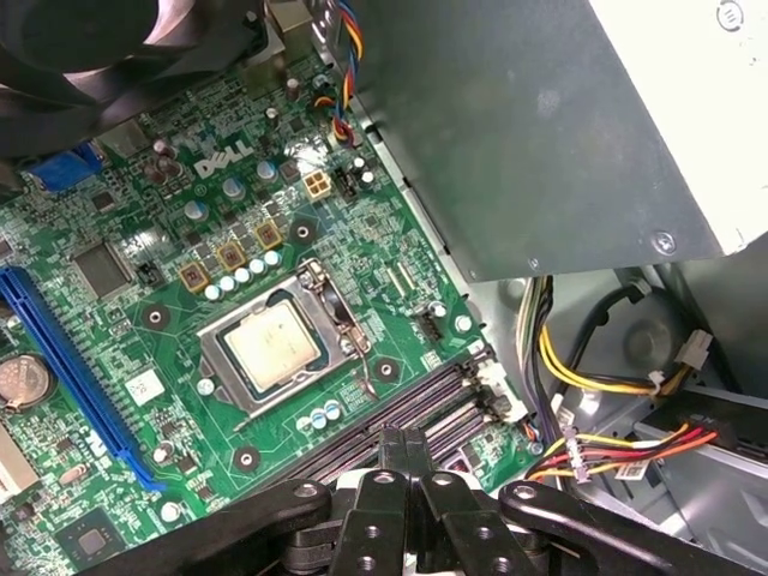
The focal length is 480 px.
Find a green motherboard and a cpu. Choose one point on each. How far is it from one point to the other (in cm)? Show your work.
Green motherboard: pixel (133, 323), depth ~ 20.7 cm
Cpu: pixel (270, 346), depth ~ 21.0 cm
Offset in the image plane ~ 6.0 cm
Depth offset = 21.0 - 20.7 = 0.3 cm
Distance = sqrt(offset in the image plane**2 + depth offset**2) = sqrt(6.0**2 + 0.3**2) = 6.0 cm
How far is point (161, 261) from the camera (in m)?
0.209
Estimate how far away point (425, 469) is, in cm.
13.1
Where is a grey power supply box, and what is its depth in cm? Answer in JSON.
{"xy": [541, 131], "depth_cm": 12.4}
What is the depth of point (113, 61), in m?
0.131
